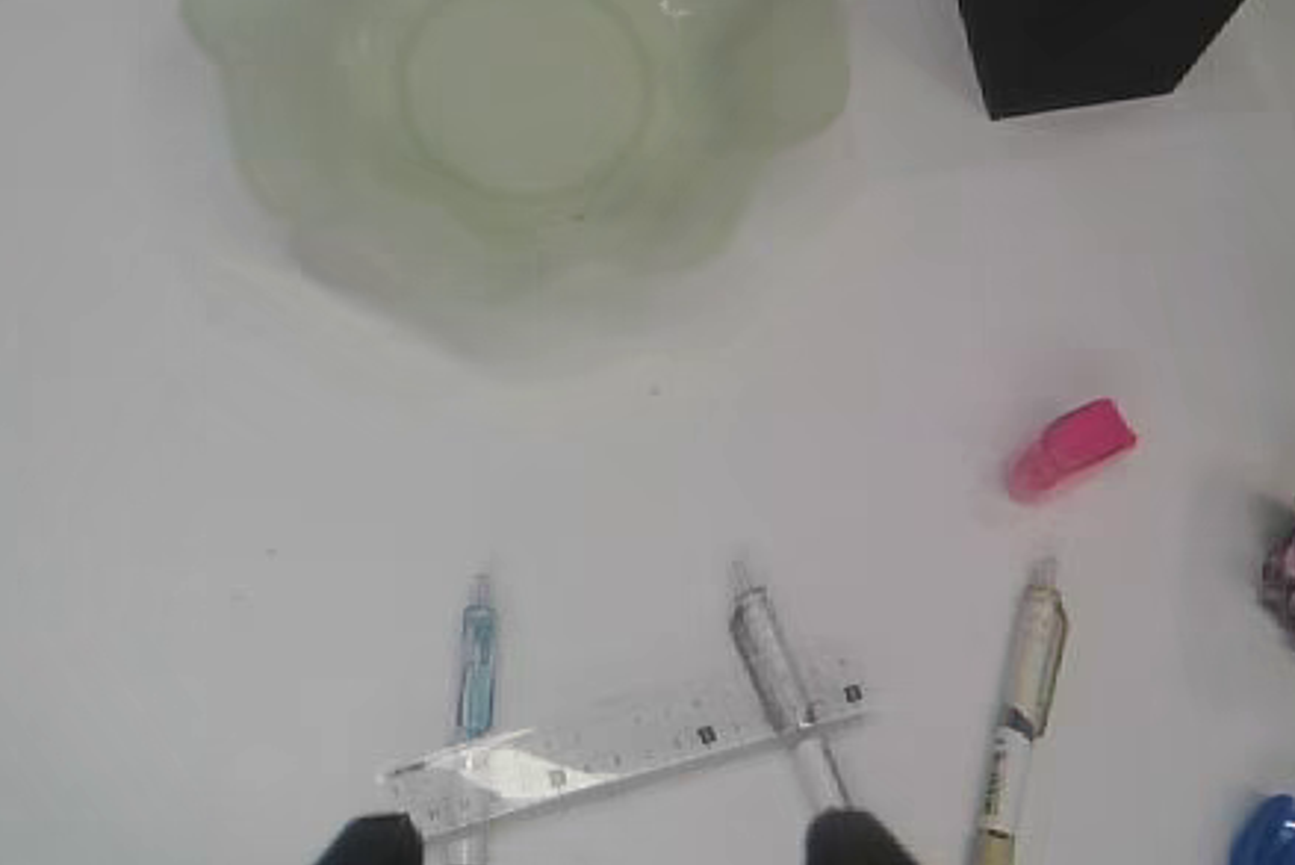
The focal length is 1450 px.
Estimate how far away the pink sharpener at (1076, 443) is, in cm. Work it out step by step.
True size ~ 4.2 cm
Edges: (1006, 482), (1123, 417)
Apparent size = sqrt((1123 - 1006)**2 + (482 - 417)**2) = 134 px
Depth = focal length * true size / apparent size = 1450 * 4.2 / 134 = 45.4 cm
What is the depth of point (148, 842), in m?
0.459
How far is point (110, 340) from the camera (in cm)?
50.2
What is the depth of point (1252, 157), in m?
0.538
